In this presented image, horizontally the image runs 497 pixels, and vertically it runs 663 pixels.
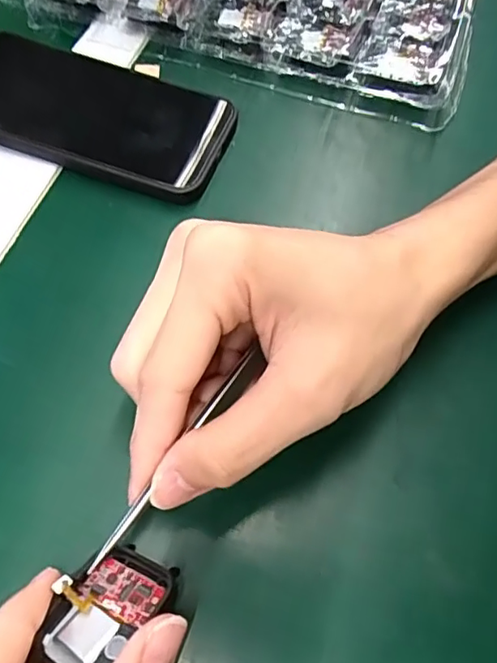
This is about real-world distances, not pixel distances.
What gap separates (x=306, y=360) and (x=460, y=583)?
11.2 cm

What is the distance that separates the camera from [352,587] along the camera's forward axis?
0.709 feet

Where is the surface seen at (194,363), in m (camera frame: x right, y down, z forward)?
(-0.018, 0.010, 0.186)

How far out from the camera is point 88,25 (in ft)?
1.187

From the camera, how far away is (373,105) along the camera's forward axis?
337 millimetres

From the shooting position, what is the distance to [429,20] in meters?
0.356

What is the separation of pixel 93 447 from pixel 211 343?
83 mm

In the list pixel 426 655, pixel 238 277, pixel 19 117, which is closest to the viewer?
pixel 238 277

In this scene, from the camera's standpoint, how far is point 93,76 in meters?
0.327

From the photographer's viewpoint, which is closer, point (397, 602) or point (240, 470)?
point (240, 470)

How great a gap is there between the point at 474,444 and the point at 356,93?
217 millimetres

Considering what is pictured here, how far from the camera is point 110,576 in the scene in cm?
20.0

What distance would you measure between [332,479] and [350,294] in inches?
3.29

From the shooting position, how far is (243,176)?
12.40 inches

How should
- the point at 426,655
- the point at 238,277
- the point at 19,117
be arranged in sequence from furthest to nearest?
1. the point at 19,117
2. the point at 426,655
3. the point at 238,277

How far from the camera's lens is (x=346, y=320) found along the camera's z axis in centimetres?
19.0

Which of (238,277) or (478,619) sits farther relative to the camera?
(478,619)

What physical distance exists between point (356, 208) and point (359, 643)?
0.214 metres

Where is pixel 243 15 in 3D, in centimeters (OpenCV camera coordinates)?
(-0.3, -20.2, 35.4)

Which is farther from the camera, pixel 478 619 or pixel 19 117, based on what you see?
pixel 19 117

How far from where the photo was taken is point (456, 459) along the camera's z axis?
0.780 feet

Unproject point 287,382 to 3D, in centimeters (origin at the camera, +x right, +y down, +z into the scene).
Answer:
(1.3, 1.7, 18.7)

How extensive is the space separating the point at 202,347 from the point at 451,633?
142 millimetres
